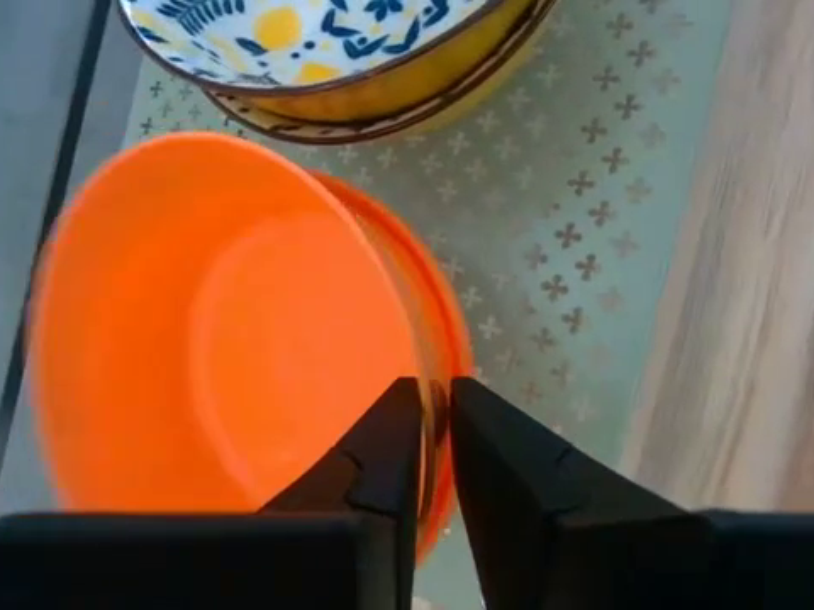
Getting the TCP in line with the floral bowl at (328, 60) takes 3.0 cm to the left and 7.1 cm up.
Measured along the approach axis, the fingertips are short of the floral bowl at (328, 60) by 10.2 cm.
